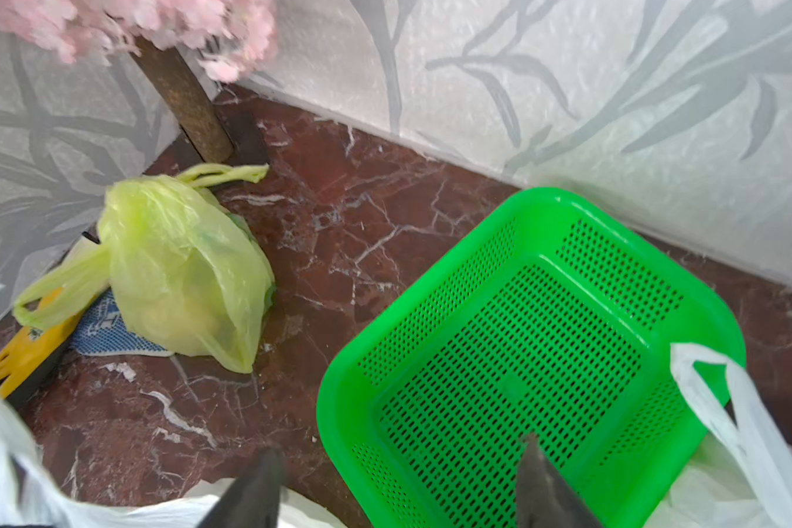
Operator: how far forward along the tool axis is the yellow-green bag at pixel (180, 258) relative to the finger tips
Use a full sentence.
Robot: Moving straight along its axis, the tool tip reaches the level of the yellow-green bag after 31.1 cm.
Operator: Along the tool's pointing axis, how far past the tip is the green basket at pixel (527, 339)? Use a full sentence.
Robot: In the pointing direction, the distance still to close between the jaws and the green basket is 31.8 cm.
Operator: Does the green basket appear on the right-hand side relative to the gripper?
Robot: yes
Operator: What direction, left or right, puts the gripper in line with the yellow-green bag? Tell me briefly.
Robot: The yellow-green bag lies to the gripper's left.
